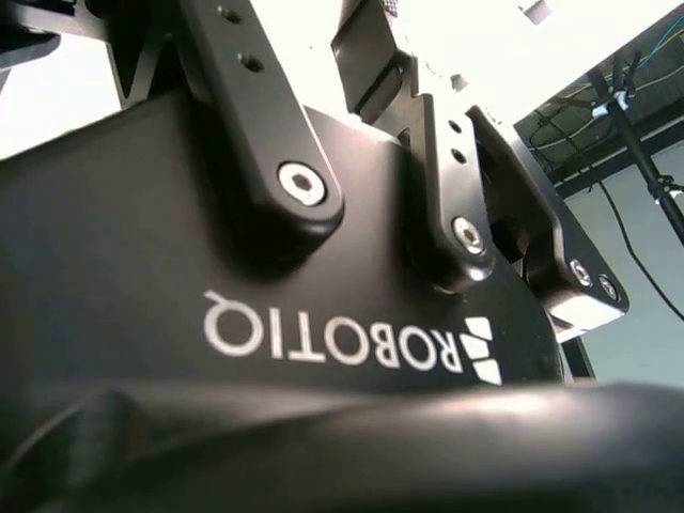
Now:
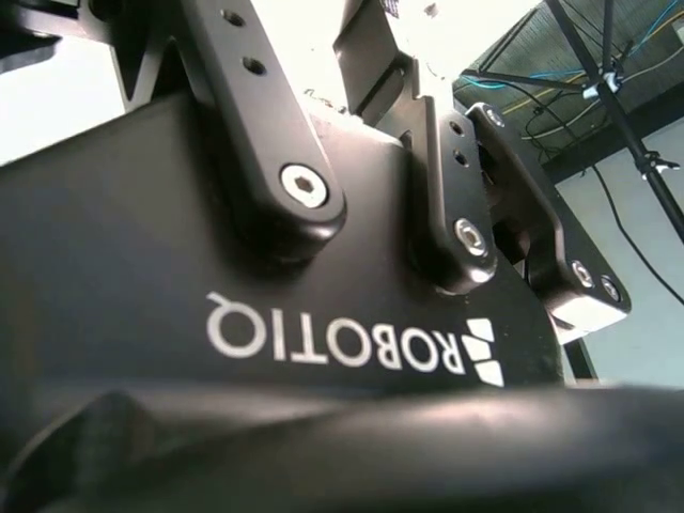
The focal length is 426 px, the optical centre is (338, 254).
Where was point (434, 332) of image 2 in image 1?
moved
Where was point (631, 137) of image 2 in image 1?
[642, 158]
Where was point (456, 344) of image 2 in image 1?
moved
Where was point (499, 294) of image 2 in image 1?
on the gripper
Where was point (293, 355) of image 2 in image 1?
moved
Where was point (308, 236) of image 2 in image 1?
moved
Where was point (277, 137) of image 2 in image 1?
moved
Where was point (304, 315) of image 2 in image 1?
moved
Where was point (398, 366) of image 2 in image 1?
moved
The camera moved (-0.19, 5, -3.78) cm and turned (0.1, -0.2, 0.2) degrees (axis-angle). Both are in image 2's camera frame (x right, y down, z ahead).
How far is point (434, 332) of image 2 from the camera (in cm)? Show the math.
In image 1: it moved, so can't triangulate
Estimated depth ~ 8.3 cm
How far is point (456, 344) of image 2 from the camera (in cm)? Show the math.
In image 1: it moved, so can't triangulate
Estimated depth ~ 8.4 cm
